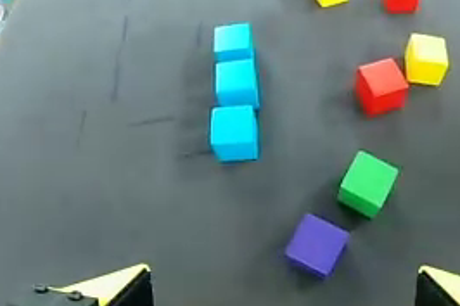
Input: Suppose the frame gets spun around a half turn. Would the purple cube @ (319, 242) then be to the right or left of the yellow cube @ (426, 52)? Format: JSON
Output: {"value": "right"}
Input: If I want to set a napkin beside the red cube @ (379, 83) on the side away from the blue cube @ (234, 130), which side of the red cube @ (379, 83) is that in the image, right or left? Format: JSON
Output: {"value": "right"}
Input: If a crop box centered on the yellow cube @ (426, 52) were slid until it was centered on the purple cube @ (319, 242), would it slide right or left? Format: JSON
Output: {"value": "left"}
Input: If you stood in front of the camera looking at it, would the red cube @ (379, 83) be on your left? Format: JSON
Output: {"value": "yes"}
Input: If you trim the photo inward from its left edge, which gets cut off first, the blue cube @ (234, 130) or the green cube @ (367, 182)? Format: JSON
Output: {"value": "the blue cube"}
Input: Sliding a ruler held flat across the picture from its top edge downward, which of the yellow cube @ (426, 52) or the purple cube @ (319, 242) does the ruler reach first? Format: JSON
Output: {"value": "the yellow cube"}
